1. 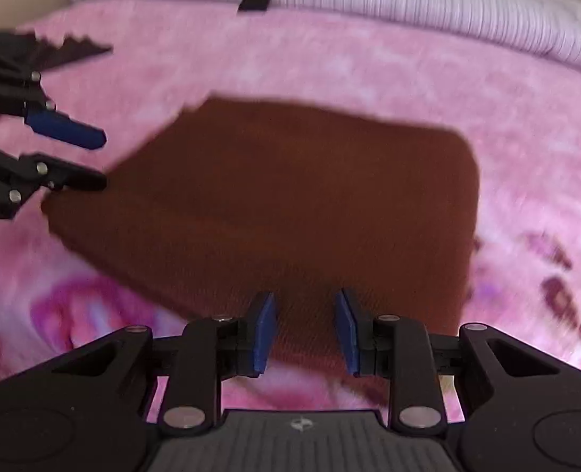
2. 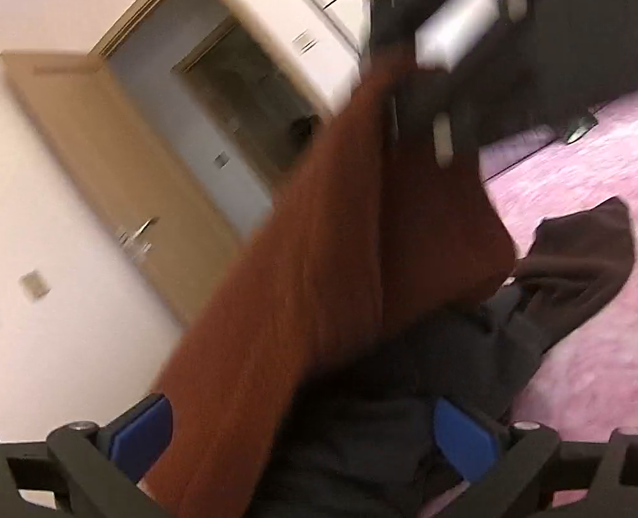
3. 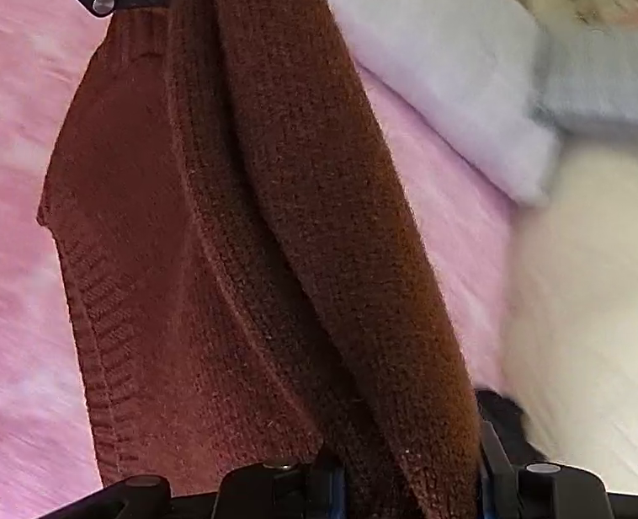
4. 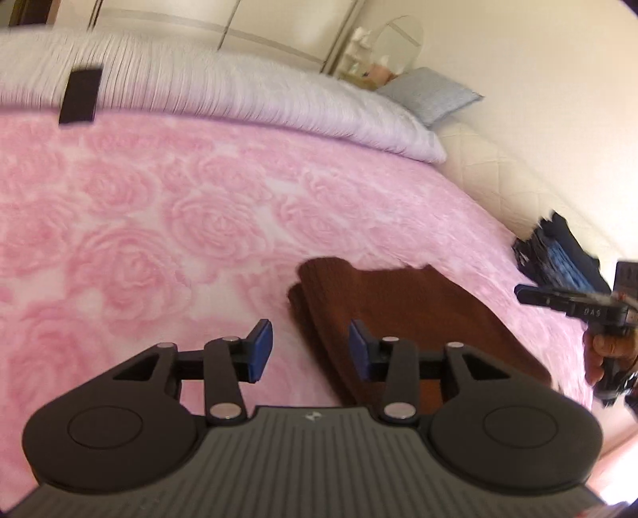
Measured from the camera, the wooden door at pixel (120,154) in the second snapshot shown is 2.117 meters away.
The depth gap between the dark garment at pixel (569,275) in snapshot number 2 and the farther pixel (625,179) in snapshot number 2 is 0.138 meters.
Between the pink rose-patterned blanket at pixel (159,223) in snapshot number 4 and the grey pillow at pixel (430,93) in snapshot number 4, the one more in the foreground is the pink rose-patterned blanket.
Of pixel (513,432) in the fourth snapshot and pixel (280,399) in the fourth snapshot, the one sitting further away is pixel (280,399) in the fourth snapshot.
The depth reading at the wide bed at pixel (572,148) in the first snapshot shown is 0.431 meters.
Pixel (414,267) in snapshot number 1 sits 0.198 meters from the camera.
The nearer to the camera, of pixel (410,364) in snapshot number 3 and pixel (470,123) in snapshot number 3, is pixel (410,364) in snapshot number 3.
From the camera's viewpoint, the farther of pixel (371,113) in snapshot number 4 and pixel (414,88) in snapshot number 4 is pixel (414,88) in snapshot number 4.
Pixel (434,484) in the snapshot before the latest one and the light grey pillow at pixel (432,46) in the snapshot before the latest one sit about 1.081 meters from each other.
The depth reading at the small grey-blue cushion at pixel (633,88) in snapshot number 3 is 1.109 meters.
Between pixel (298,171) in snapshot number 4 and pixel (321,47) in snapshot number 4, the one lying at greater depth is pixel (321,47) in snapshot number 4.
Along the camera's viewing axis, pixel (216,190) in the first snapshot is 0.246 meters out.
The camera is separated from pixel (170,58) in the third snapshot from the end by 3.370 meters.
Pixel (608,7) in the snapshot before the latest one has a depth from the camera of 1.981 meters.
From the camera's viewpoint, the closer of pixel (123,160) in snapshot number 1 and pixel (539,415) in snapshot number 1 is pixel (539,415) in snapshot number 1.
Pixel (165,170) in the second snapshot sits 2.374 meters from the camera.
